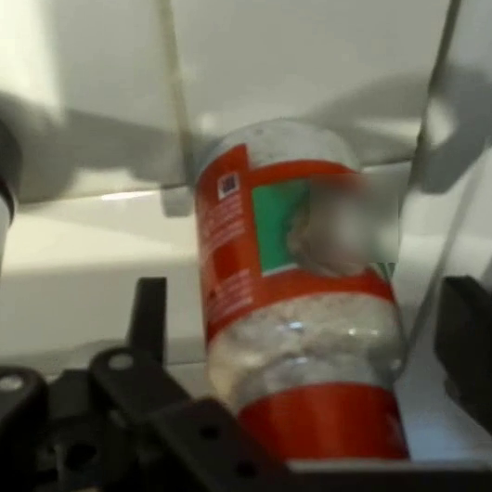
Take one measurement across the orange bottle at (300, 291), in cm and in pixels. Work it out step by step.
Real size: about 4.2 cm
Endpoints: (201, 298), (390, 286)
Size in the image = sqrt((390 - 201)^2 + (298 - 286)^2) = 189 px
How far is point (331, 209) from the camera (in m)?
0.15
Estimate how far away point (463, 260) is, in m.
0.23
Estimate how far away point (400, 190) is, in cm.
19.2
